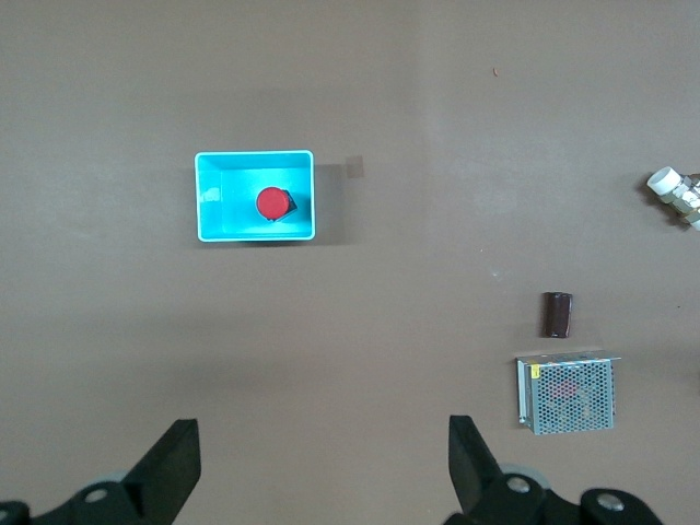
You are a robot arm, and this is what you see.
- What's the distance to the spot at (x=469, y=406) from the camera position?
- I'd say 606 millimetres.
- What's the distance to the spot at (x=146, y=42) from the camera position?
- I'd say 567 millimetres.
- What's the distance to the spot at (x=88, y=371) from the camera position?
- I'd say 599 millimetres.
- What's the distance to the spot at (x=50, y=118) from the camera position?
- I'd say 573 millimetres.
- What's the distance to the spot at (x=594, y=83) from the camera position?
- I'd say 573 millimetres.
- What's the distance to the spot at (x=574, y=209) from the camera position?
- I'd say 585 millimetres.
